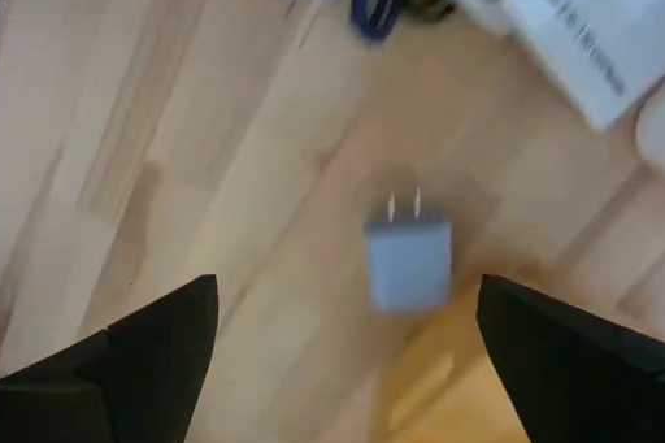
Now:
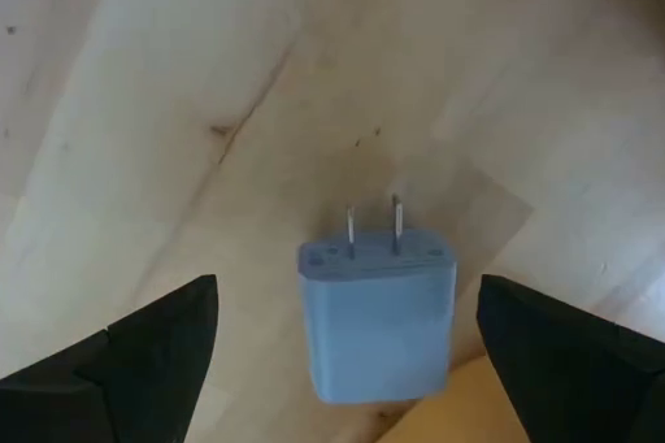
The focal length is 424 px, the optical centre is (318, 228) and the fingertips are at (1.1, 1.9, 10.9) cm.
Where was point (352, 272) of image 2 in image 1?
[393, 231]
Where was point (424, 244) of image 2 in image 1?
[434, 217]
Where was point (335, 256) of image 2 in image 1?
[385, 225]
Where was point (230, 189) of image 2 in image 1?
[326, 188]
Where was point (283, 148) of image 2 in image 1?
[356, 166]
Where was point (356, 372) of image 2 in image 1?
[398, 289]
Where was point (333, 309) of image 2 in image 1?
[384, 252]
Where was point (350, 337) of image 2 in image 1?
[392, 272]
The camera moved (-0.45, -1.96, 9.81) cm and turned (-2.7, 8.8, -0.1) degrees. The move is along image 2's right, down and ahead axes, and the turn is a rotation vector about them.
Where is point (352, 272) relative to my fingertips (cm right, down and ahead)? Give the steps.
Match in image 1: (393, 231)
Lens distortion: small
Corrected for the turn = (393, 231) rotated by (2.7, -8.8, 0.1) degrees = (327, 211)
Shift in y = 211 − 272 = -61 px
Pixels from centre = 211 − 228 = -17 px
Depth = (focal length × move down − pixels from centre × move ahead) / shift = (424 × (-1.96) − (-17) × 9.81) / (-61) = (-831.04 − (-166.77)) / (-61) = -664.27 / (-61) = 10.9 cm
Right of the camera = (x − centre x) × depth / focal length = (352 − 318) × 10.9 / 424 = 0.9 cm
Down from the camera = (y − centre y) × depth / focal length = (272 − 228) × 10.9 / 424 = 1.1 cm
Offset = (right, down, depth) − fingertips = (0.9, 1.1, 10.9) − (1.1, 1.9, 10.9) = (-0.2, -0.8, 0.0) cm
Would the fingertips close on that exact spot? yes
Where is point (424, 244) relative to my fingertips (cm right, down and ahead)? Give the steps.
Match in image 1: (434, 217)
Lens distortion: small
Corrected for the turn = (434, 217) rotated by (2.7, -8.8, 0.1) degrees = (367, 198)
Shift in x = 367 − 424 = -57 px
Pixels from centre = 367 − 318 = 49 px
Depth = (focal length × move right − pixels from centre × move ahead) / shift = (424 × (-0.45) − 49 × 9.81) / (-57) = (-190.8 − 480.69) / (-57) = -671.49 / (-57) = 11.8 cm
Right of the camera = (x − centre x) × depth / focal length = (424 − 318) × 11.8 / 424 = 3.0 cm
Down from the camera = (y − centre y) × depth / focal length = (244 − 228) × 11.8 / 424 = 0.4 cm
Offset = (right, down, depth) − fingertips = (3.0, 0.4, 11.8) − (1.1, 1.9, 10.9) = (1.9, -1.5, 0.9) cm
Would the fingertips close on that exact spot? maybe
